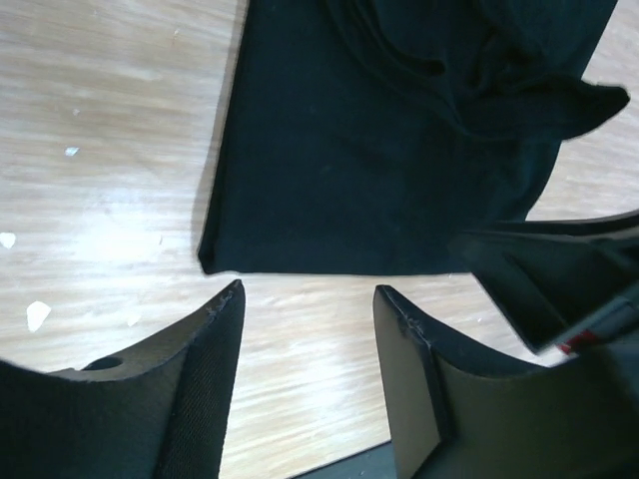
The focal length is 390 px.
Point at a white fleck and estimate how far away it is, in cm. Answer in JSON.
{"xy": [38, 309], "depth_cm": 20.1}
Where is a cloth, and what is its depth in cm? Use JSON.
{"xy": [393, 125], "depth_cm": 25.9}
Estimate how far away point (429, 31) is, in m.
0.241
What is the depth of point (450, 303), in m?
0.393
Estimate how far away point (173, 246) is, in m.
0.223
